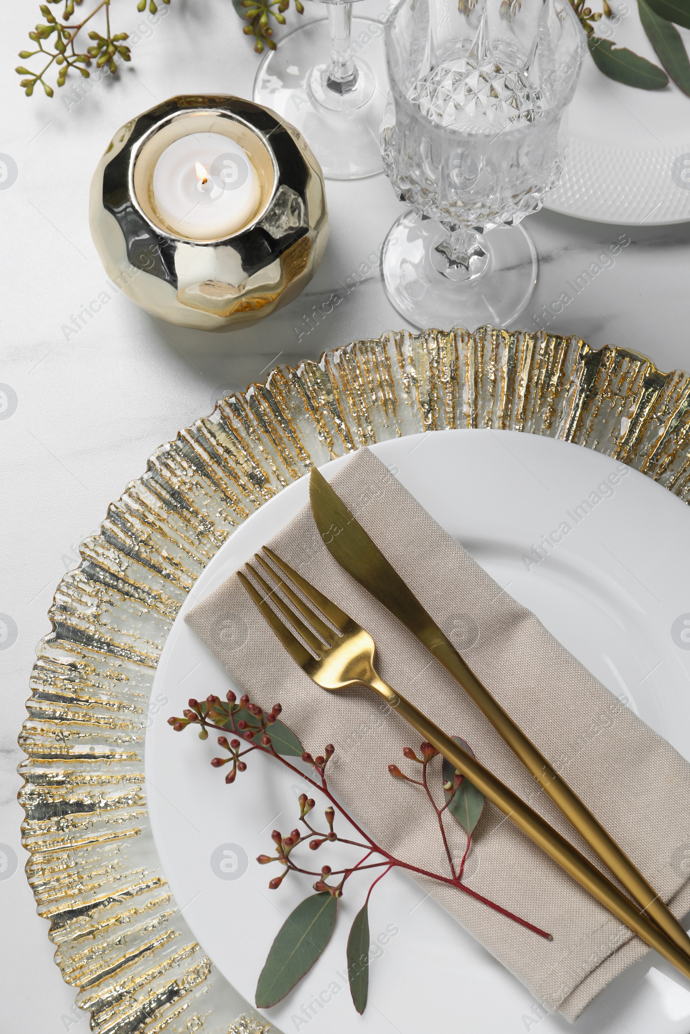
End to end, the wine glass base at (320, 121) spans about 70 mm.
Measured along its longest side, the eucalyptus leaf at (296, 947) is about 43 mm.
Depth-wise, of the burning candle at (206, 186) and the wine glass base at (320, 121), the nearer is the burning candle.
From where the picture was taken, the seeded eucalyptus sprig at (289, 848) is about 363 mm away.
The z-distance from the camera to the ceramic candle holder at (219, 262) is 397 mm.
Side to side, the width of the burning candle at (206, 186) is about 39 mm.
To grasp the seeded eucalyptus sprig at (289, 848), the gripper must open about 95 mm.
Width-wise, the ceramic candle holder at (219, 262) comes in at 85 mm.
